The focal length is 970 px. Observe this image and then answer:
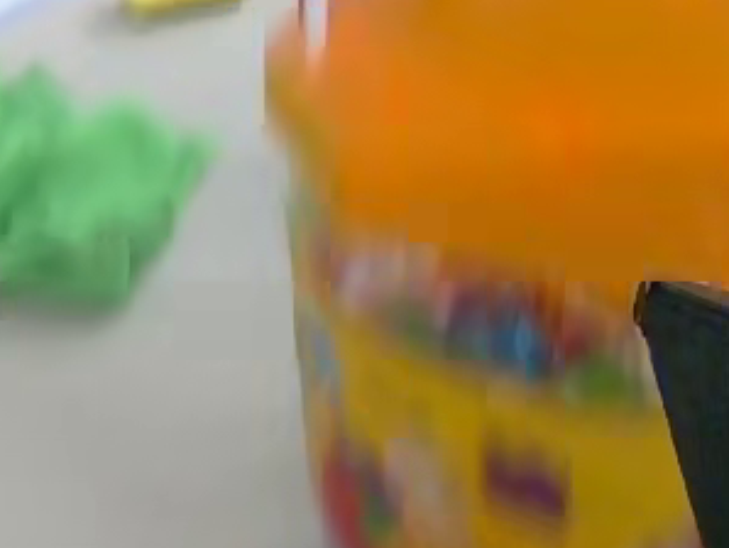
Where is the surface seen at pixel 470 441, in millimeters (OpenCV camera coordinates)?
(18, 30, 176)

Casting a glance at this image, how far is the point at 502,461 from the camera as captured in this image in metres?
0.175

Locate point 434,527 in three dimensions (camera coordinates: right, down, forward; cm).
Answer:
(1.3, 5.0, 19.6)

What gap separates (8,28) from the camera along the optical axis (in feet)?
2.385

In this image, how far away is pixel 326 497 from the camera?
0.744ft

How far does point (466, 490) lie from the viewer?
0.184 metres

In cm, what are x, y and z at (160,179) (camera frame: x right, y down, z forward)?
(-10.7, -4.9, 49.3)

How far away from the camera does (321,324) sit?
19.5 cm

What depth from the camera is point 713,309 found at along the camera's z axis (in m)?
0.095

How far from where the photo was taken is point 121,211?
467 mm

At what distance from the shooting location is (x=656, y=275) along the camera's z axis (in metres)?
0.138

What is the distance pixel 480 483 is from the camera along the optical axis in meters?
0.180
